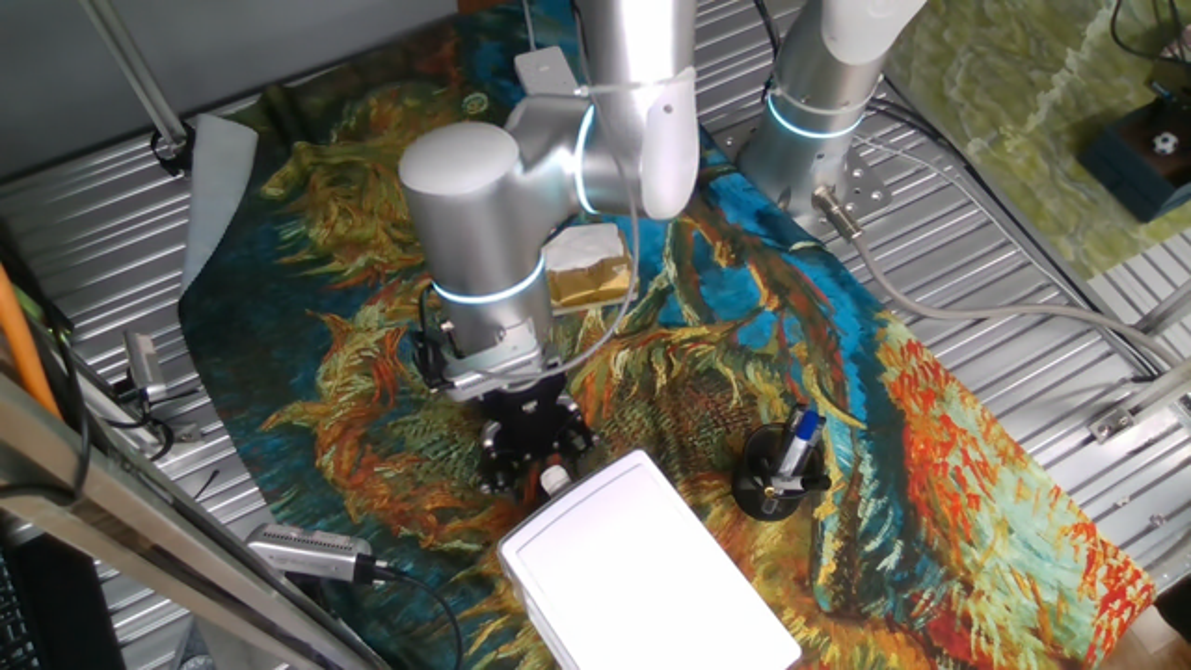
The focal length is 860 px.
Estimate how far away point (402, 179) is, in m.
0.658
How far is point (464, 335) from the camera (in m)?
0.755
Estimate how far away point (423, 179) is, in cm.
64.5
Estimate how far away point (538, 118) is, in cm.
71.4
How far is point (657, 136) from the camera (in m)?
0.696
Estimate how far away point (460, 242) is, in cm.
68.0
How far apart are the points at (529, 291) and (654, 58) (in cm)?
21.7
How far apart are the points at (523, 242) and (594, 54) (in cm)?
16.2
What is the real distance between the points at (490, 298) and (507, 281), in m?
0.021
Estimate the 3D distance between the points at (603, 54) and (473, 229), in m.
0.176
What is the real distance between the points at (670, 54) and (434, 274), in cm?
26.3
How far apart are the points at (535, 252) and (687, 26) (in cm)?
22.2
